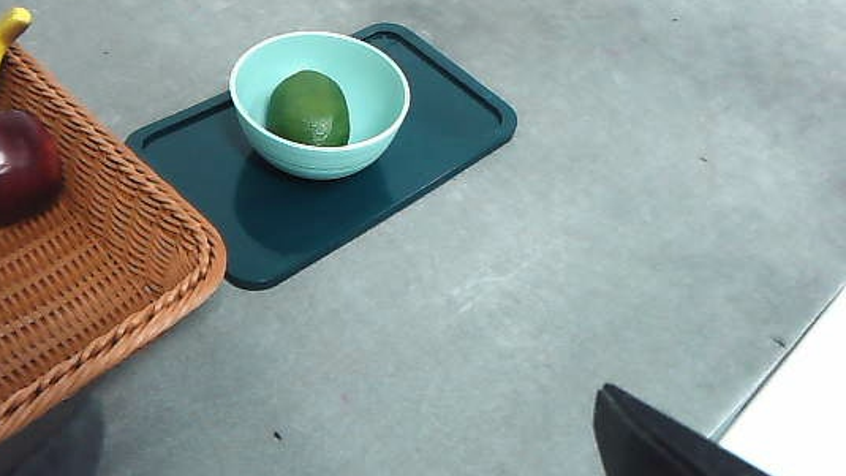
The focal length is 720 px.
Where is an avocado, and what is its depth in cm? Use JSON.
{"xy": [310, 109], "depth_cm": 48.3}
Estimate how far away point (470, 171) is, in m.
0.528
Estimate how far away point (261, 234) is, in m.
0.471
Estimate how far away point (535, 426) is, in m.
0.405
